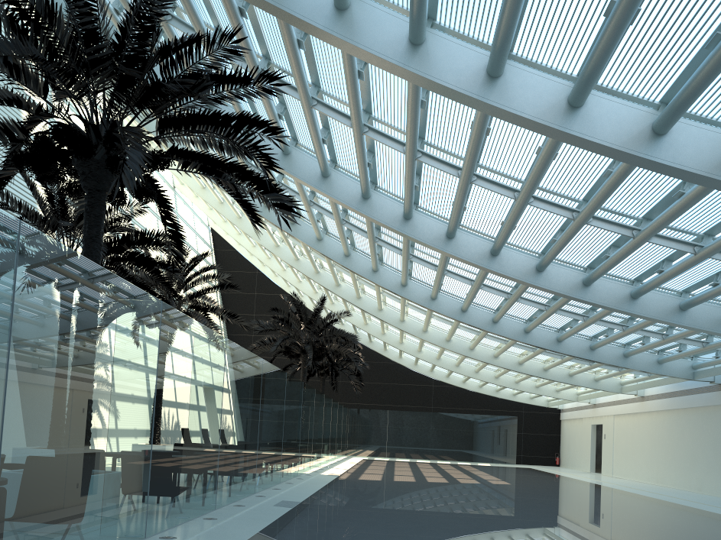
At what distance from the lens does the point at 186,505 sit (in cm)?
831

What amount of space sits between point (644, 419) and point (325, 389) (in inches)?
726

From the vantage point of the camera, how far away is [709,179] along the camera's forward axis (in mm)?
7563

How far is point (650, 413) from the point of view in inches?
941

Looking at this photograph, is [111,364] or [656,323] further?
[656,323]

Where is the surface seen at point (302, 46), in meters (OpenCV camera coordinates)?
(-0.82, -3.07, 10.01)

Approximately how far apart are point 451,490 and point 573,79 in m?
11.2

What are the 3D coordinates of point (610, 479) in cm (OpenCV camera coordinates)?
(974, 807, 2503)

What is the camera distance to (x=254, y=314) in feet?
128

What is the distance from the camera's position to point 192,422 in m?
8.56

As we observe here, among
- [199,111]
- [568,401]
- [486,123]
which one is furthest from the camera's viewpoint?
[568,401]

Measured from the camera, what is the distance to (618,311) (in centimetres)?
1336

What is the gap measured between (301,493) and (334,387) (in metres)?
23.3

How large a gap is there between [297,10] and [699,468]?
18084 mm

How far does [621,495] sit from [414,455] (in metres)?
18.7

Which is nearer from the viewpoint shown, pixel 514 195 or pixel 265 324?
pixel 514 195

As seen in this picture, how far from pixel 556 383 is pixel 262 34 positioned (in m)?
24.2

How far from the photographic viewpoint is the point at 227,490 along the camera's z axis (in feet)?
33.9

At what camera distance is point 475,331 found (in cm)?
2256

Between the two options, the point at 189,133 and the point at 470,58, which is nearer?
the point at 470,58

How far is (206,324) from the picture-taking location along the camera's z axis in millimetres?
19255

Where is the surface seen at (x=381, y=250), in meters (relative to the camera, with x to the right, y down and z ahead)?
(0.60, -0.51, 19.03)

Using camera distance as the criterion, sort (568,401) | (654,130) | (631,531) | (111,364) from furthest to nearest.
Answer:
(568,401)
(631,531)
(654,130)
(111,364)
